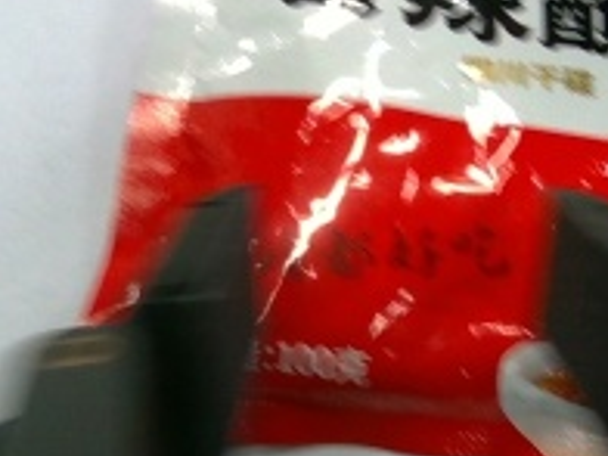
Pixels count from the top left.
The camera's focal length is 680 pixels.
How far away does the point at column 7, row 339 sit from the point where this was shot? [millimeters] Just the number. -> 135
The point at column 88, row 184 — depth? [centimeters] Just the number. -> 15.2
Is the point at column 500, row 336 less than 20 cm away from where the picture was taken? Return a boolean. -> true
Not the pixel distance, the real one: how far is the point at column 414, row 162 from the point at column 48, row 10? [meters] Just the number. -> 0.103
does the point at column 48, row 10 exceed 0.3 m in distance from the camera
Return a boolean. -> false
